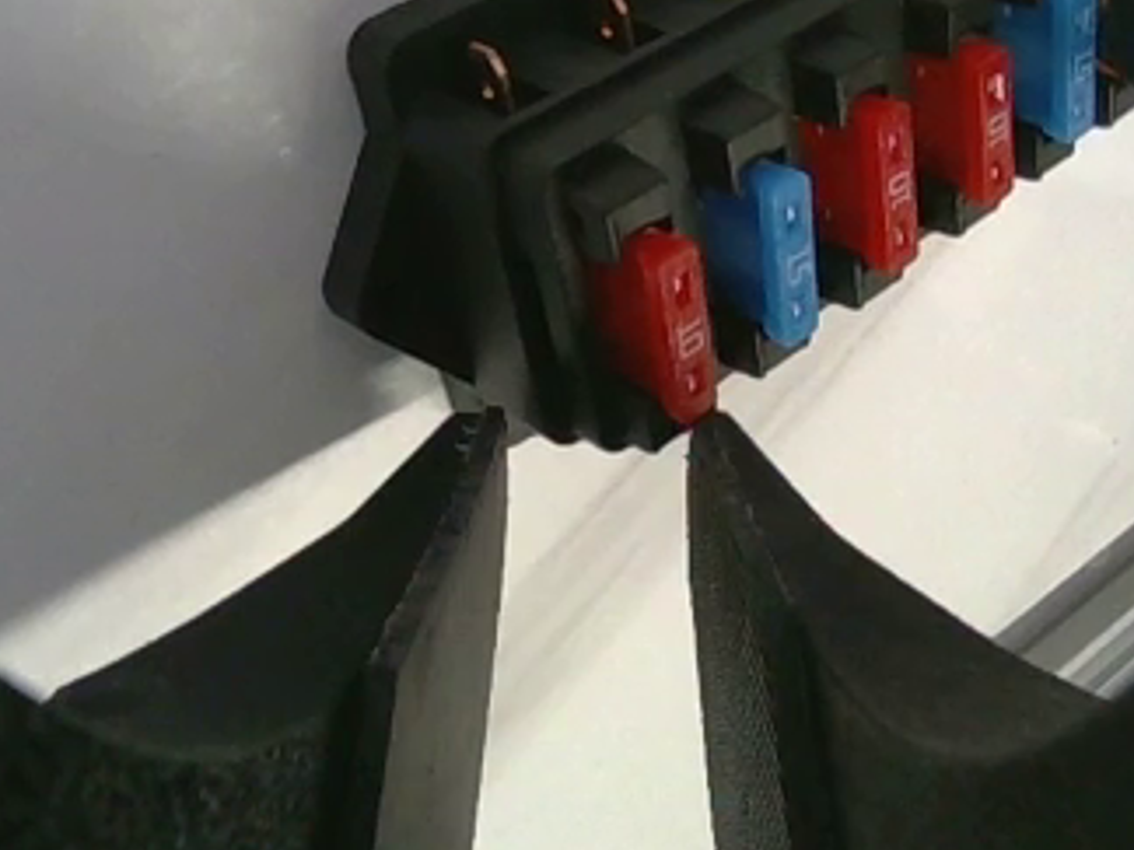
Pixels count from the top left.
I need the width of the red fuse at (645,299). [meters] Close to 0.010 m.
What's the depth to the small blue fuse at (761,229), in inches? It's about 5.1 in away.
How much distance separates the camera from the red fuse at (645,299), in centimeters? Around 12.4 cm.
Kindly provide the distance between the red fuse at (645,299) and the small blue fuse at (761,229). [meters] Looks like 0.014 m.
